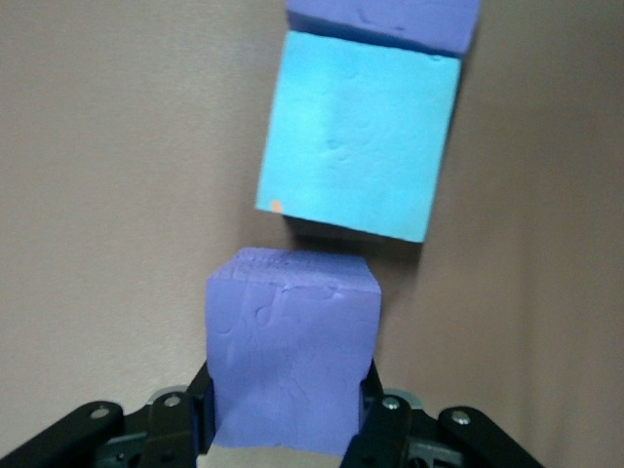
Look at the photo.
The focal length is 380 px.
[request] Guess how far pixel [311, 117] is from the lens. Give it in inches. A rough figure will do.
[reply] 5 inches
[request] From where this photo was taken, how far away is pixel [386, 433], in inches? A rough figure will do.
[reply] 4 inches
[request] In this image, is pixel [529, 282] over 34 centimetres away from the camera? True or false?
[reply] false
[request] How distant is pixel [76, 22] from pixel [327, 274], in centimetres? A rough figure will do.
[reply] 17 centimetres
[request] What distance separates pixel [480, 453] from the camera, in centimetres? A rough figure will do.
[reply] 9 centimetres
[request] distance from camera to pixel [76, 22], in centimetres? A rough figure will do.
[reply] 17 centimetres
